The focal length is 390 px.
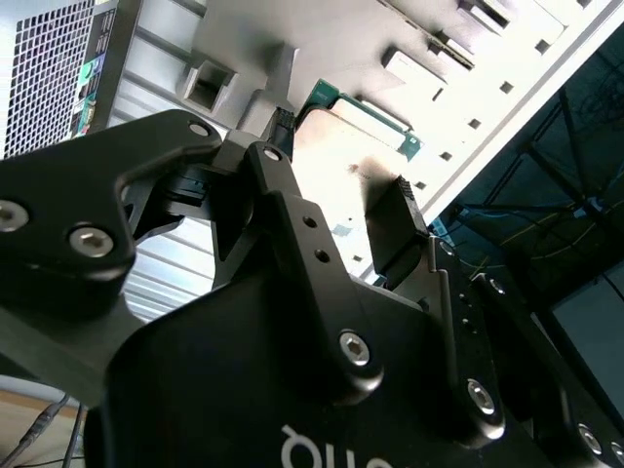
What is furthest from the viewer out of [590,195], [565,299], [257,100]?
[565,299]

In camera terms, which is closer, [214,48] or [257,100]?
[257,100]

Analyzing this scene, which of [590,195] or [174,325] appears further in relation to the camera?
[590,195]

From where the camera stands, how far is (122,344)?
0.062 metres

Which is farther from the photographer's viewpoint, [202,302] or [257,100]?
[257,100]

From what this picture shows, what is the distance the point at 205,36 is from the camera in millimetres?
314

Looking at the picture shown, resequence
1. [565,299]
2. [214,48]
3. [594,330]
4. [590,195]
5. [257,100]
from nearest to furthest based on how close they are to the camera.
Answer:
1. [257,100]
2. [214,48]
3. [590,195]
4. [594,330]
5. [565,299]

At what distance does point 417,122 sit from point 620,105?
126.2 cm

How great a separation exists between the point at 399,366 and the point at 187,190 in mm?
70

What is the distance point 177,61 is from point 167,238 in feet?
0.666

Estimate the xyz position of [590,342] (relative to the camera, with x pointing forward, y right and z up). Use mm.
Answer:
(1178, 865, -340)

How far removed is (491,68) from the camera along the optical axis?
0.336 metres

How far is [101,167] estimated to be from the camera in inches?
3.09

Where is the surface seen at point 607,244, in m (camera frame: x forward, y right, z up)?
(1.525, 1.190, -0.047)

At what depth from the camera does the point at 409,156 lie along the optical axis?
0.494 ft

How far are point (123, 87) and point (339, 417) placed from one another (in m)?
0.364

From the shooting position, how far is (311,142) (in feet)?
0.464

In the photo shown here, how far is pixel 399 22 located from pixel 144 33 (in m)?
0.208

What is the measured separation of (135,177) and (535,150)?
1.447 metres

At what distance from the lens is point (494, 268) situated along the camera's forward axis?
1591 millimetres

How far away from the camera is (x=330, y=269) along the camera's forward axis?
0.081 metres

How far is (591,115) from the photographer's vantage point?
1225 millimetres

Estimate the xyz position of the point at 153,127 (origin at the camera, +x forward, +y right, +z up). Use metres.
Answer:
(0.098, -0.040, 0.027)
